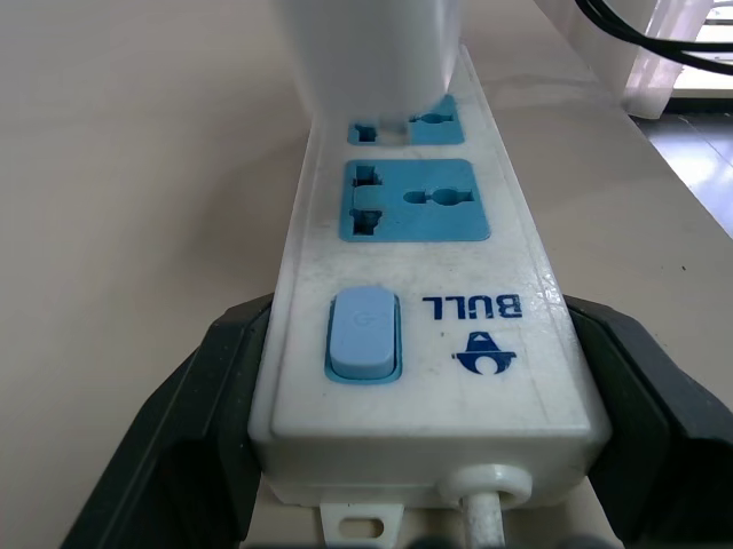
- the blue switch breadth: 12 mm
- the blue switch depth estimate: 81 mm
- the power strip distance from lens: 71 mm
